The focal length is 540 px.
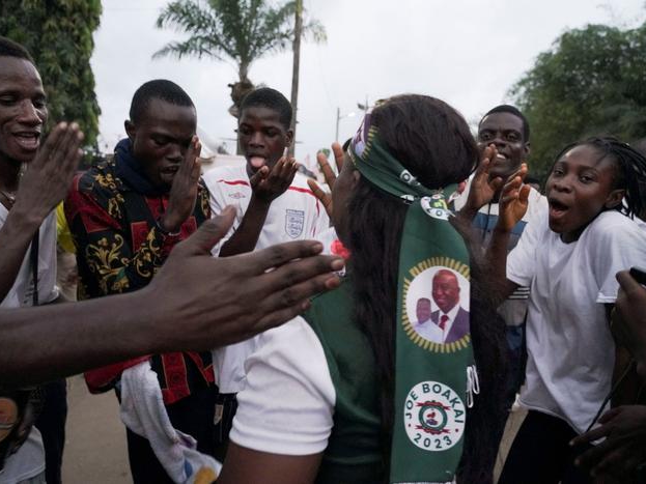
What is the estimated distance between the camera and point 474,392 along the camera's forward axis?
131 cm

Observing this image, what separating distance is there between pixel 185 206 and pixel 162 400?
0.78m

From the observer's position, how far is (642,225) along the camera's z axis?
8.61 feet

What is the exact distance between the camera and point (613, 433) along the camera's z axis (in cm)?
173

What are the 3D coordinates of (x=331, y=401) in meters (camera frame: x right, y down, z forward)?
(0.02, 0.34, 1.13)

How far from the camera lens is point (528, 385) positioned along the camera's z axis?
231 centimetres

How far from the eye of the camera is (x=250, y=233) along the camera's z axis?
2610 mm

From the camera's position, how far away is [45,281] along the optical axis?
86.7 inches

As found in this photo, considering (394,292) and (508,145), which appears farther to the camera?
(508,145)

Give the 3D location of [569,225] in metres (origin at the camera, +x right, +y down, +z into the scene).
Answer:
(1.03, -0.07, 2.25)

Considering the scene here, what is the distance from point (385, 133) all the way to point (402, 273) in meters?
0.36

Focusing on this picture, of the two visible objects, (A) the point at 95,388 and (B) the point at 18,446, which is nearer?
(B) the point at 18,446

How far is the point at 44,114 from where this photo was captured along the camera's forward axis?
2.23 meters

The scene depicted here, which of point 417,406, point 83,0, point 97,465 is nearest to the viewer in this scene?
point 417,406

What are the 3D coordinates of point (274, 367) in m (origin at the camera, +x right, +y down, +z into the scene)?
(-0.10, 0.26, 1.13)

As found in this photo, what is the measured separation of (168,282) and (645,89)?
871 inches

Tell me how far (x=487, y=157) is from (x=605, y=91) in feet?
70.2

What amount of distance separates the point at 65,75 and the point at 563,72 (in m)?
19.2

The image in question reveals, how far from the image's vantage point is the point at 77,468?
11.3ft

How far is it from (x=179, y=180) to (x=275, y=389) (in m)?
1.37

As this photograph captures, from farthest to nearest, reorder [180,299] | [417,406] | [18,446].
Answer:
[18,446]
[417,406]
[180,299]

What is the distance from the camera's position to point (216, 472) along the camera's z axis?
191 centimetres

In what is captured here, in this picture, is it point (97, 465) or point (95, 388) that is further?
point (97, 465)
